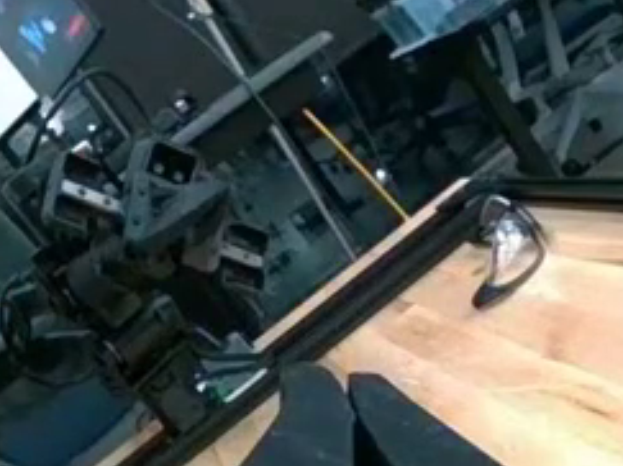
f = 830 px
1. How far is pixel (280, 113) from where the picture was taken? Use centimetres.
116.4 cm.
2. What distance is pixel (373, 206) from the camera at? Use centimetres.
338.2 cm.
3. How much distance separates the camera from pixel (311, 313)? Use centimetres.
84.7 cm.
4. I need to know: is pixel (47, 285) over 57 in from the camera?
Nope.
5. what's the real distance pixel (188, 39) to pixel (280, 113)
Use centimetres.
153.9 cm.
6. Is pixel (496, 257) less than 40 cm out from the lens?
Nope.
